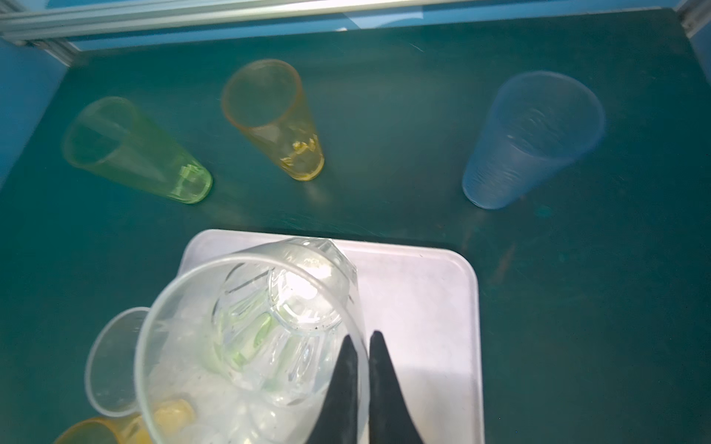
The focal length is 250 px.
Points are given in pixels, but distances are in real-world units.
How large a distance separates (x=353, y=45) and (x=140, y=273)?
0.488m

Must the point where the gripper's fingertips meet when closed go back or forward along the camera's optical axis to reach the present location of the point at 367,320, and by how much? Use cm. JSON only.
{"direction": "forward", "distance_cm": 20.8}

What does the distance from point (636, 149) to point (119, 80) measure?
890 mm

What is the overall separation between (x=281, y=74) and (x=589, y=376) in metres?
0.438

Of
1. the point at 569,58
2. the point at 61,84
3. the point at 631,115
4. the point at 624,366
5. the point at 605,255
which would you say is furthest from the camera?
the point at 61,84

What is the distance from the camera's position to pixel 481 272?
30.4 centimetres

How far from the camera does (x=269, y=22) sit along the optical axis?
1.497 feet

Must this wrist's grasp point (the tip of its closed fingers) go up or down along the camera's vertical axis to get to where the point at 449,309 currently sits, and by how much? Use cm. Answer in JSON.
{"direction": "down", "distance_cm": 5.8}

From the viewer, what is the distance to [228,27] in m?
0.474

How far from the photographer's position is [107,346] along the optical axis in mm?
245

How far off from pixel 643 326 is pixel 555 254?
0.101 meters

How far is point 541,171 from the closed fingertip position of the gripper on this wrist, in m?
0.208

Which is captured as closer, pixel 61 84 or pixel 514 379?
pixel 514 379

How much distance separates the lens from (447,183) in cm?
34.6

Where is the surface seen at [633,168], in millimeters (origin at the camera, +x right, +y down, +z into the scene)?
(357, -50, 319)

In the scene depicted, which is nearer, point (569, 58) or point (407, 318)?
point (407, 318)

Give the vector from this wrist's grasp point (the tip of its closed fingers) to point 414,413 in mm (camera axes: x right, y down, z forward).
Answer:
(63, 153, 172)

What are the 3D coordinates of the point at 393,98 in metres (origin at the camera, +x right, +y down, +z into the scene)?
(0.062, -0.170, 0.404)

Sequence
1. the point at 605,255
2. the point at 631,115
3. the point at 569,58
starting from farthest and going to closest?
the point at 569,58, the point at 631,115, the point at 605,255

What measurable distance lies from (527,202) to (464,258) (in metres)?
0.109

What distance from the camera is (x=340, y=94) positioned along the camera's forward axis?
420 millimetres

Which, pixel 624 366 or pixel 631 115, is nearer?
pixel 624 366

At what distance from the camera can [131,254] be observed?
1.239 feet

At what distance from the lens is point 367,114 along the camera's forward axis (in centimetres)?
40.0

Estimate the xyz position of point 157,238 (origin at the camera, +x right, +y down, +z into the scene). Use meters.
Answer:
(-0.301, 0.040, 0.380)

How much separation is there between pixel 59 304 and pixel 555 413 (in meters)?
0.653

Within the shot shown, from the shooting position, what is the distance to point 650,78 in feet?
1.167
